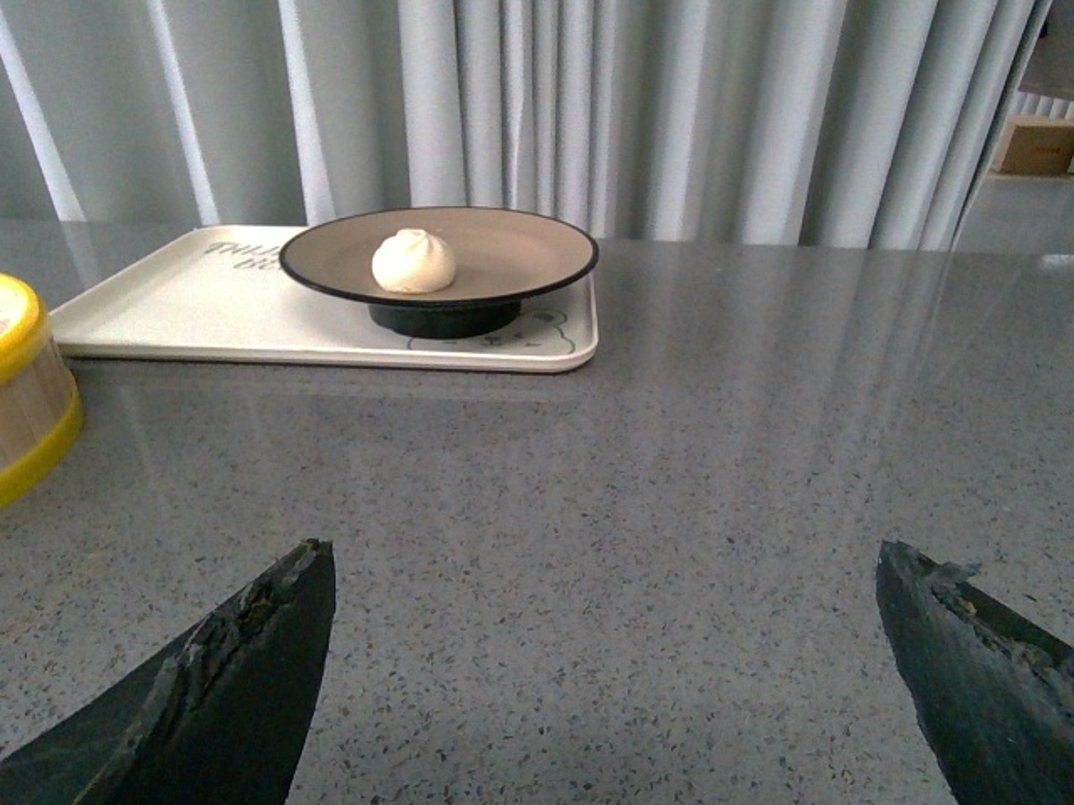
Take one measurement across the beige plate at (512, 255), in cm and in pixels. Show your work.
Real size ≈ 21.8 cm
Opposite edges: (281, 258), (596, 258)
Apparent size = 596 - 281 = 315 px
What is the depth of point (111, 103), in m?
0.694
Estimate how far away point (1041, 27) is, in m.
0.583
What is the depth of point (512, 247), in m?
0.556
